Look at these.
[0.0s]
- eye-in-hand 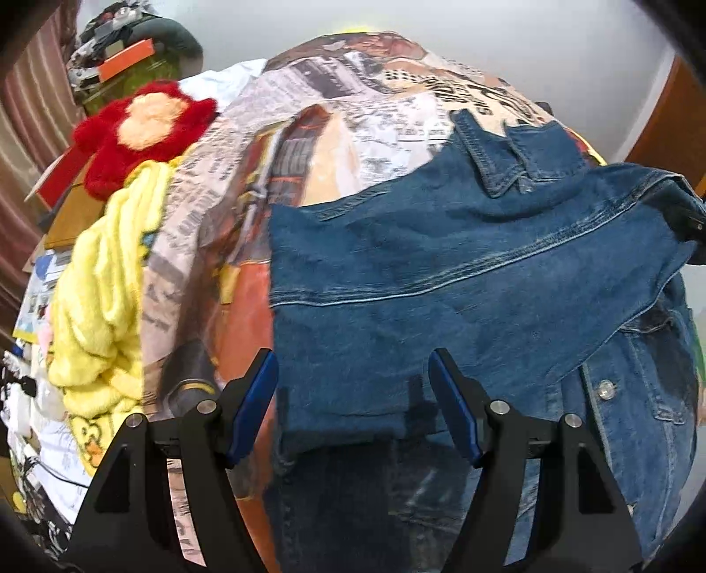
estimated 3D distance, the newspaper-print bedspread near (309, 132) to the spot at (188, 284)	9 in.
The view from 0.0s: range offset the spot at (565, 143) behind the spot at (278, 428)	3 in.
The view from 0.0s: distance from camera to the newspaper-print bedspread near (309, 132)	12 in.
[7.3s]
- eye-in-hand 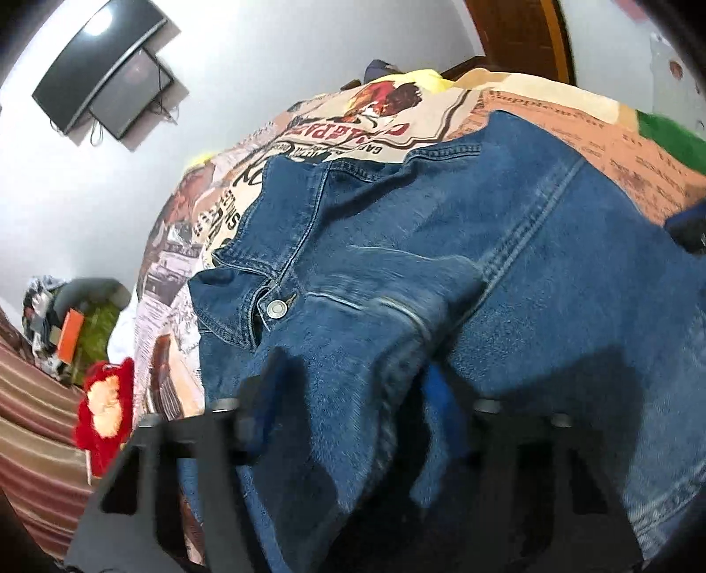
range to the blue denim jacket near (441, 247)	6 in.
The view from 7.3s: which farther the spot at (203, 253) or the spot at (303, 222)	The spot at (203, 253).
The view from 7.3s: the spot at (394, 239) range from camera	7 in.
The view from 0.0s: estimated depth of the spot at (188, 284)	8 in.
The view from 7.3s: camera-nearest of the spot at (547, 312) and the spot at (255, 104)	The spot at (547, 312).
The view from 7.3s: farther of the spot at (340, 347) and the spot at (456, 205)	The spot at (456, 205).
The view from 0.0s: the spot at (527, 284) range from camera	7 in.
